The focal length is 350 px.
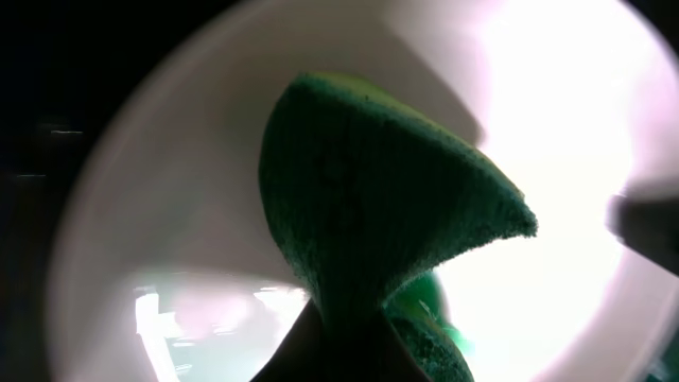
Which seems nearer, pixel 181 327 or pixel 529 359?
pixel 181 327

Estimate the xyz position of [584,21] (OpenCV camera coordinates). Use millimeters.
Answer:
(74, -52, 104)

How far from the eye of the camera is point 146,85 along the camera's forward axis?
8.1cm

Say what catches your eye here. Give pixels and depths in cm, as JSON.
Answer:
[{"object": "white plate", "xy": [552, 106], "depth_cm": 11.0}, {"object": "green sponge", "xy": [371, 202], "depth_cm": 7.9}]

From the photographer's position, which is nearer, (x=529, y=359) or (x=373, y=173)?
(x=373, y=173)

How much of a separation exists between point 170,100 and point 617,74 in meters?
0.136

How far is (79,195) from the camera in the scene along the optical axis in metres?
0.085

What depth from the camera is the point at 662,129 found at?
0.404ft

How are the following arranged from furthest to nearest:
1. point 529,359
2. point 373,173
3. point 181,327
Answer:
point 529,359 > point 181,327 > point 373,173

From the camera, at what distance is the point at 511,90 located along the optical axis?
104mm

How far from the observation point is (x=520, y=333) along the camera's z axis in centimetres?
13.9

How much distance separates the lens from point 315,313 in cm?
7.9

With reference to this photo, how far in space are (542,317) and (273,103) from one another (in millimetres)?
135

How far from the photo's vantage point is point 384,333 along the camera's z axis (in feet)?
0.230

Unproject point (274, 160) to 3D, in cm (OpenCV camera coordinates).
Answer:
(-1.7, -0.8, 8.6)

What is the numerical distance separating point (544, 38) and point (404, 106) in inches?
1.93

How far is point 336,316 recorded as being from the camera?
3.04 inches

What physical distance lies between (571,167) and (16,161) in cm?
16.2
